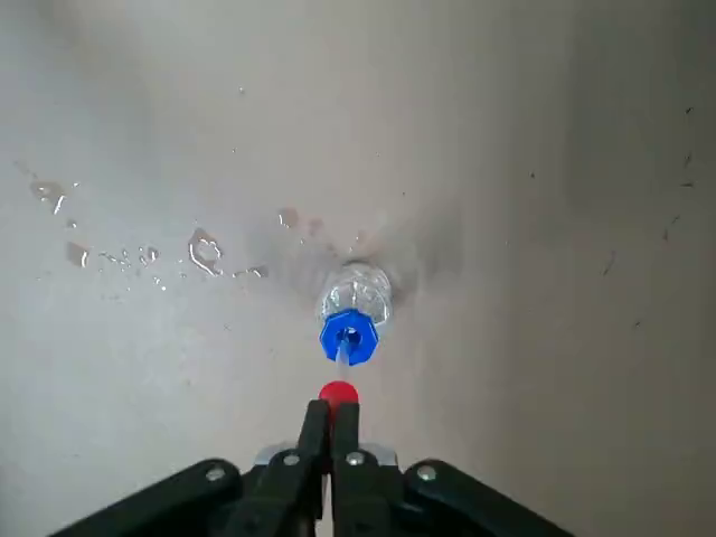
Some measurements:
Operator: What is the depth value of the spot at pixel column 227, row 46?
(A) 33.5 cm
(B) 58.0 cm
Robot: A
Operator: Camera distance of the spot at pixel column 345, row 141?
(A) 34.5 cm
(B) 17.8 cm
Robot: A
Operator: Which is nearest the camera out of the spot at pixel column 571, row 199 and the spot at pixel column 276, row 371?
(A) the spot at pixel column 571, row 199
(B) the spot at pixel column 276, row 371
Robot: A
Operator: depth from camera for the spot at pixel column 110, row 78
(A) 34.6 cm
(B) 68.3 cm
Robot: A
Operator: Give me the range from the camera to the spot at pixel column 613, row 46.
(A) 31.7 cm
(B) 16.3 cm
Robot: A
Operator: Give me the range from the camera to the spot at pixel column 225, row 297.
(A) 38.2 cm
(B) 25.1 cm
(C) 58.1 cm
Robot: A
